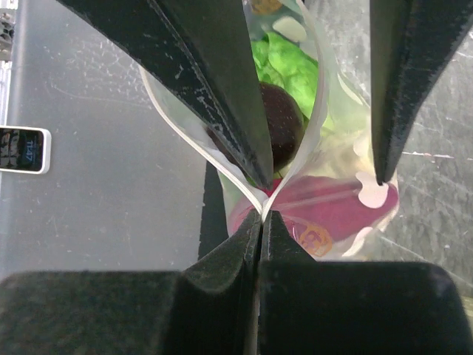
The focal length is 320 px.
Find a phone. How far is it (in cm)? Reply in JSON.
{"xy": [12, 148], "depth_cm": 54.2}
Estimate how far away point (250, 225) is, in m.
0.118
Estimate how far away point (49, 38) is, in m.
0.541
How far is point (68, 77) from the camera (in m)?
0.533
